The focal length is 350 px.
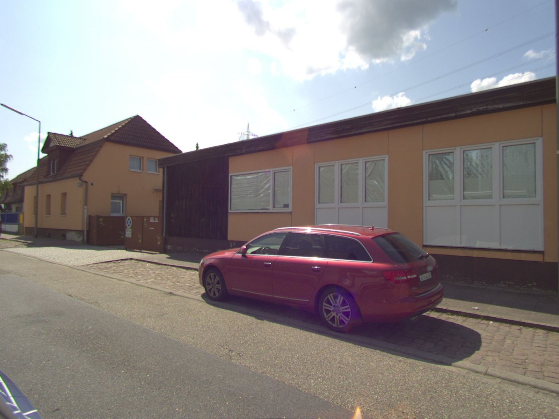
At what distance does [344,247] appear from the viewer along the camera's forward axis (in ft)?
17.0

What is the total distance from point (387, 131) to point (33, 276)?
30.6ft

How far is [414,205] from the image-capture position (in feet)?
27.1

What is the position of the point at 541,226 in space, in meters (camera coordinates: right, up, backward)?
(5.05, -0.31, -6.75)

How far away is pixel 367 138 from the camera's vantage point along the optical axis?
9.11 meters

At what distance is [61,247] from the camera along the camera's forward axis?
1688 cm

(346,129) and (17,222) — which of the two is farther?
(17,222)

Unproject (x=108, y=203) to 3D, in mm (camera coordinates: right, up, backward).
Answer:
(-10719, 348, -21767)

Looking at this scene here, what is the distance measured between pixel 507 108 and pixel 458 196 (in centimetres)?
196

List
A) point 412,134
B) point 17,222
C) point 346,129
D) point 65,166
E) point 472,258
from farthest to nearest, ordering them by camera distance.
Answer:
point 17,222 → point 65,166 → point 346,129 → point 412,134 → point 472,258

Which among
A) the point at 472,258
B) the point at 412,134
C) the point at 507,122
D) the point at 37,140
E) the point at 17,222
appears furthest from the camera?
the point at 17,222

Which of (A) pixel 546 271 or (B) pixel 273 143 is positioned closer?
(A) pixel 546 271

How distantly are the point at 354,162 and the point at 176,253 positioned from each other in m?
7.34

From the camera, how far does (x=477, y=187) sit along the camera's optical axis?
749 cm

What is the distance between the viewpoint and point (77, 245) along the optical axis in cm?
1794

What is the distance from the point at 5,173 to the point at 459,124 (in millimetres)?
54890

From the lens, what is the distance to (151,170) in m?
24.0

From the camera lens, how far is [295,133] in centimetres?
1048

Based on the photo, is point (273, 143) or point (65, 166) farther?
point (65, 166)

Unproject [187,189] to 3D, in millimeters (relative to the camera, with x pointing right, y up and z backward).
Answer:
(-3740, 796, -14158)

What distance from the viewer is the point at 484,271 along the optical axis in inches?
284

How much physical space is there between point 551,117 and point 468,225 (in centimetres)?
246

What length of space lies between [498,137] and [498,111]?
52cm
